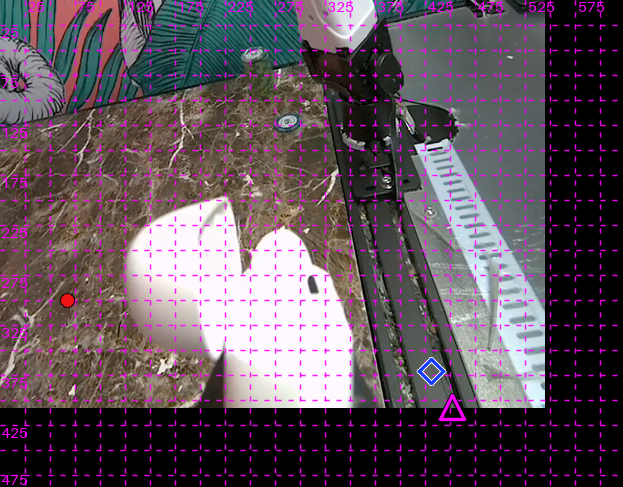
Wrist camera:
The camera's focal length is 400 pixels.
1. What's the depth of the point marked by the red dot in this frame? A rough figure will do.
442 mm.
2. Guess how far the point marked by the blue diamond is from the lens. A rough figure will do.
315 mm.
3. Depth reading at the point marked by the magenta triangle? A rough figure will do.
303 mm.
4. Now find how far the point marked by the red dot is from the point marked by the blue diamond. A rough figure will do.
354 mm.
